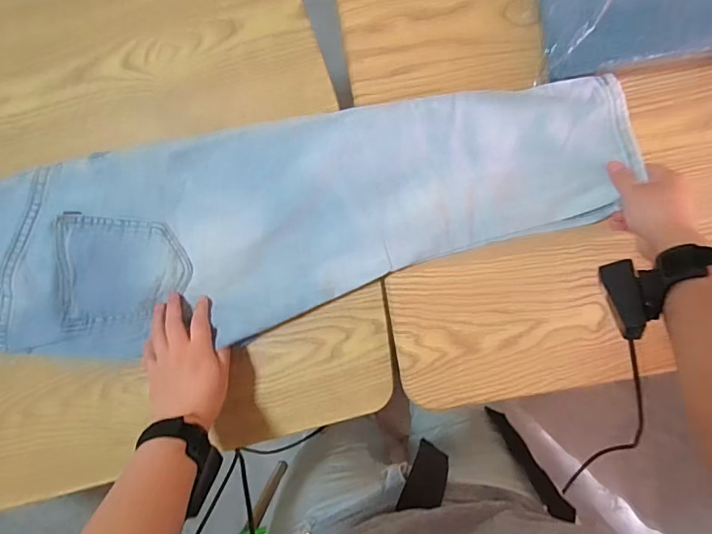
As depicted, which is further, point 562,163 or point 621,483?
point 621,483

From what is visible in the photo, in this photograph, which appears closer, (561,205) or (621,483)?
(561,205)

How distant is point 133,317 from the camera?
21.86 inches

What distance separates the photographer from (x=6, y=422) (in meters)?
0.579

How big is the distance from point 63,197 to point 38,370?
0.675ft

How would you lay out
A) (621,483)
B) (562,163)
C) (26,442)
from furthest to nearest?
(621,483) > (26,442) > (562,163)

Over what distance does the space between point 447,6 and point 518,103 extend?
13.9cm

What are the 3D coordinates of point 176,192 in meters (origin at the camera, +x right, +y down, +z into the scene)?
(-0.201, -0.083, 0.543)

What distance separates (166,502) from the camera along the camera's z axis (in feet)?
1.283

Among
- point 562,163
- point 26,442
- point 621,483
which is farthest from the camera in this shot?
point 621,483

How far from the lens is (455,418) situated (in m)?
0.683

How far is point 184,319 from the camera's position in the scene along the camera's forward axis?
530mm

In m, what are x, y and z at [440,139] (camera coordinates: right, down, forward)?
(0.094, -0.141, 0.529)

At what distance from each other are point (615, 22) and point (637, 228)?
21.7 cm

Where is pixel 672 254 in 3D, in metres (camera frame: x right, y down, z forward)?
(0.273, -0.011, 0.405)

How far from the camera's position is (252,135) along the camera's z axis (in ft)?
1.752

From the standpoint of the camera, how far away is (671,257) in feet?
1.327

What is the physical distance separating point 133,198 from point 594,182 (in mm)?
510

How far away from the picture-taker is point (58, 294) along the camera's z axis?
0.534m

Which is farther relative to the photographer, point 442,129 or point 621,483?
point 621,483

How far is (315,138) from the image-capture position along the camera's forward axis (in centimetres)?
53.2

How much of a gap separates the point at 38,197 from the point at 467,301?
0.492 m

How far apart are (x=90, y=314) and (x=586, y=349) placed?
56.9 cm
